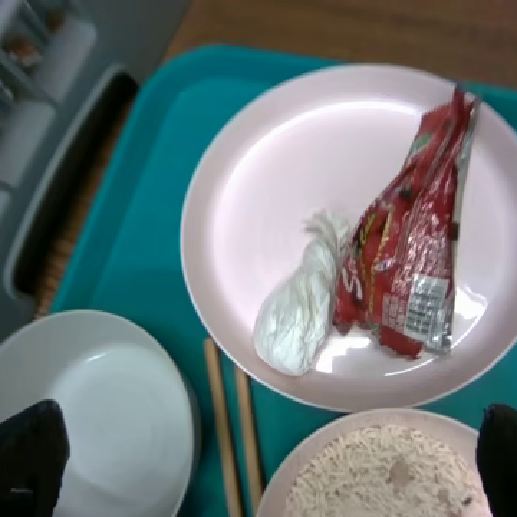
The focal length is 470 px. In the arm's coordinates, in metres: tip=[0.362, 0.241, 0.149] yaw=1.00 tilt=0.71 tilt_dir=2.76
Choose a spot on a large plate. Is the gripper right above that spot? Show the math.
Large plate: pixel (305, 157)
Spot straight below the gripper: (313, 402)
Offset right in the image ≈ -0.005 m
Offset up in the image ≈ 0.135 m
Image right, in the arm's axes = (cos(yaw), sin(yaw)) = (cos(1.00), sin(1.00)) = (0.540, 0.841)
Image up, in the arm's axes = (-sin(yaw), cos(yaw)) = (-0.841, 0.540)
Move = offset right × image right + offset up × image up = -0.005 × (0.540, 0.841) + 0.135 × (-0.841, 0.540) = (-0.116, 0.069) m
Goal = tip + move = (0.362, 0.241) + (-0.116, 0.069) = (0.246, 0.310) m
Distance to move = √((-0.116)² + 0.069²) = 0.135 m
Lined up (within 0.02 m)? 0.135 ≥ 0.02, so no
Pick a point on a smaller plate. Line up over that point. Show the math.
Smaller plate: pixel (81, 359)
Spot straight below the gripper: (313, 402)
Offset right in the image ≈ -0.131 m
Offset up in the image ≈ 0.019 m
Image right, in the arm's axes = (cos(yaw), sin(yaw)) = (cos(1.00), sin(1.00)) = (0.540, 0.841)
Image up, in the arm's axes = (-sin(yaw), cos(yaw)) = (-0.841, 0.540)
Move = offset right × image right + offset up × image up = -0.131 × (0.540, 0.841) + 0.019 × (-0.841, 0.540) = (-0.087, -0.100) m
Goal = tip + move = (0.362, 0.241) + (-0.087, -0.100) = (0.275, 0.141) m
Distance to move = √((-0.087)² + (-0.100)²) = 0.133 m
Lined up to begin with (within 0.02 m)? 0.133 ≥ 0.02, so no
